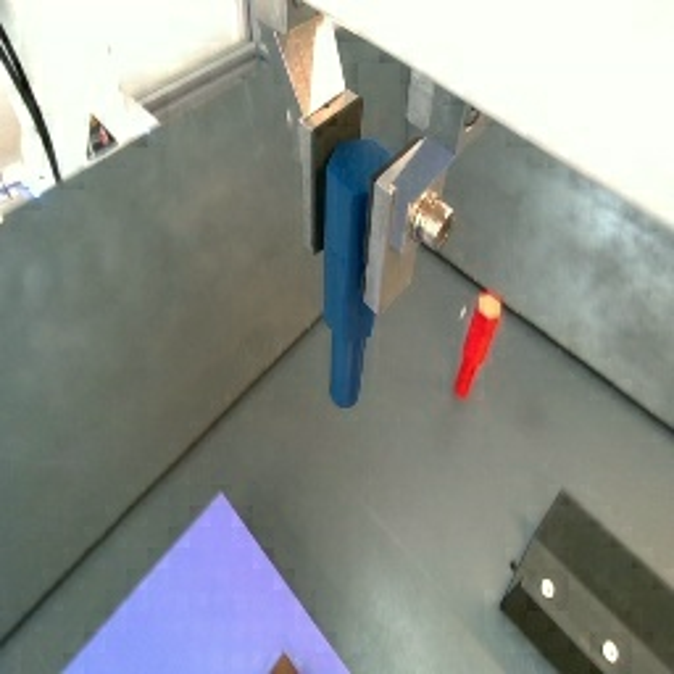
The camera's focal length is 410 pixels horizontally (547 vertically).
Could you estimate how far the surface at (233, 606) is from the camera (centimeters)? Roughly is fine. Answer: 28cm
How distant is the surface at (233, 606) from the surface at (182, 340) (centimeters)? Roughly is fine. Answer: 19cm
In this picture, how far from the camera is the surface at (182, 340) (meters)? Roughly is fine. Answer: 0.39m
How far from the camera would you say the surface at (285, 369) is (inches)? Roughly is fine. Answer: 18in
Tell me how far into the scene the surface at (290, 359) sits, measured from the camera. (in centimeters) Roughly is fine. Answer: 46cm
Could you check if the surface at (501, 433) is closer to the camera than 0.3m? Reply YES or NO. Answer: NO
